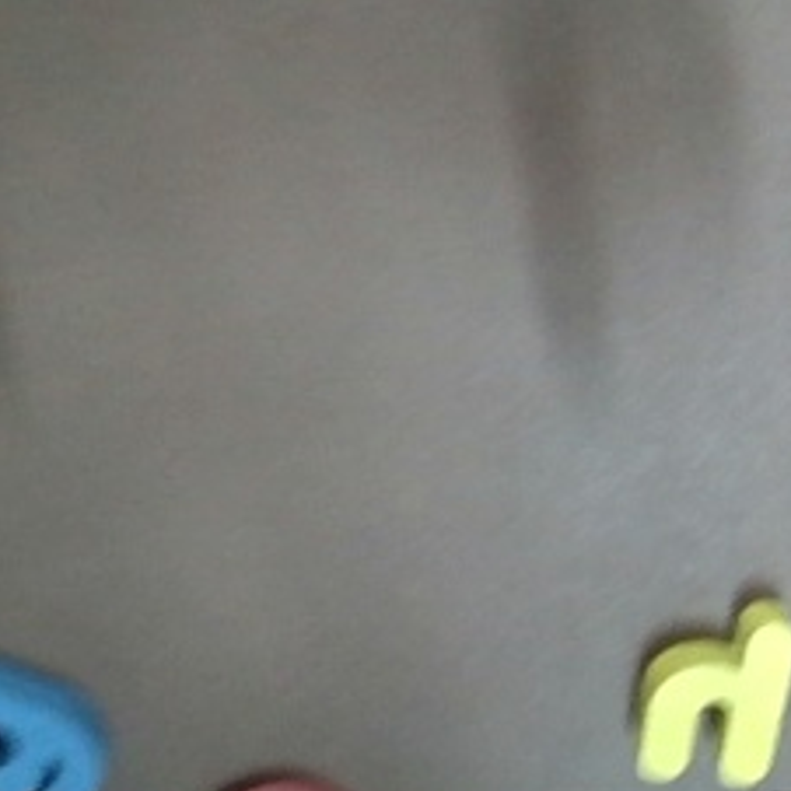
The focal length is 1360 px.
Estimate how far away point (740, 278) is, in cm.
21.3
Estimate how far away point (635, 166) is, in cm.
20.6
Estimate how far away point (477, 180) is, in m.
0.207
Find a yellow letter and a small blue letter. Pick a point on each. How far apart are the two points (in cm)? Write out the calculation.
Yellow letter: pixel (743, 673), depth ≈ 23.0 cm
Small blue letter: pixel (5, 733), depth ≈ 24.4 cm
Gap across the image ≈ 13.1 cm
Depth gap = 24.4 − 23.0 = 1.4 cm
Straight-line distance = √(gap across the image² + depth gap²) = √(13.1² + 1.4²) = 13.2 cm
